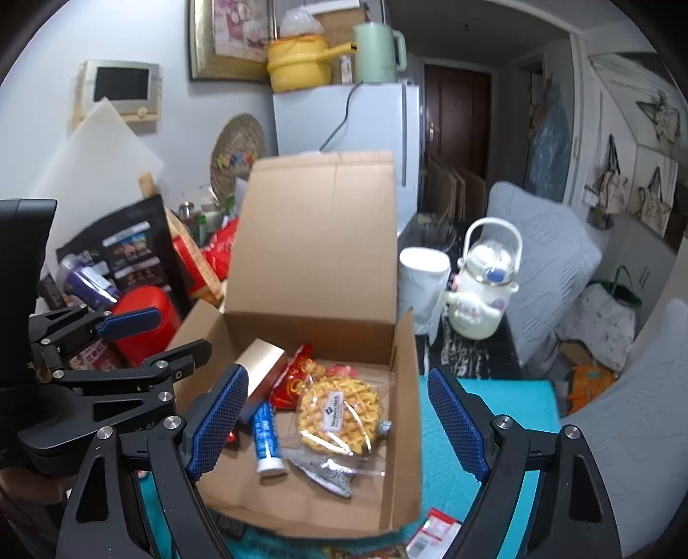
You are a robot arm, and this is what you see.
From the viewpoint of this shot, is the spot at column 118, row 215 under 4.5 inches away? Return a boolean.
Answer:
false
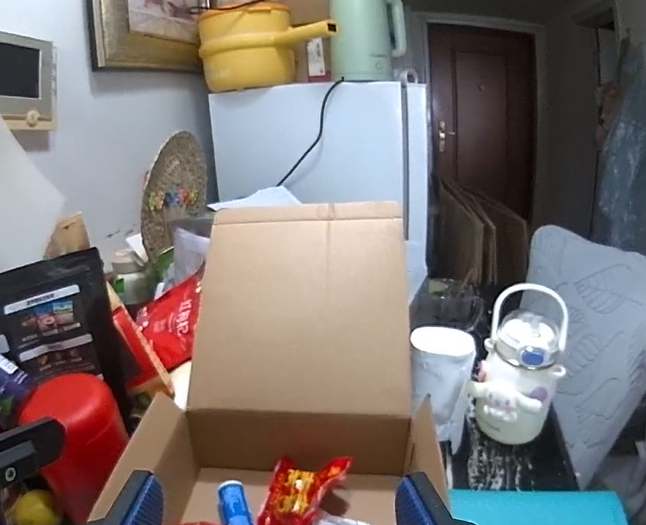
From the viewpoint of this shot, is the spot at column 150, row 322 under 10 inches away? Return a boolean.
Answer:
false
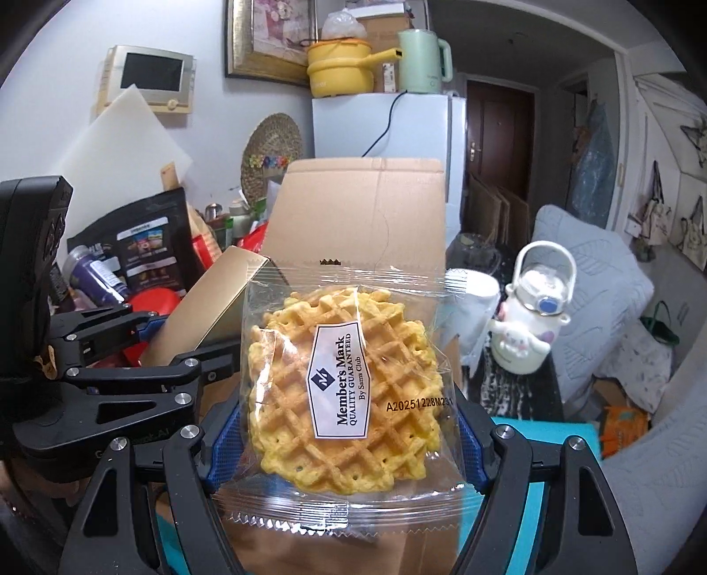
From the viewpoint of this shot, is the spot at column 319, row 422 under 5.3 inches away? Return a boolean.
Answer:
true
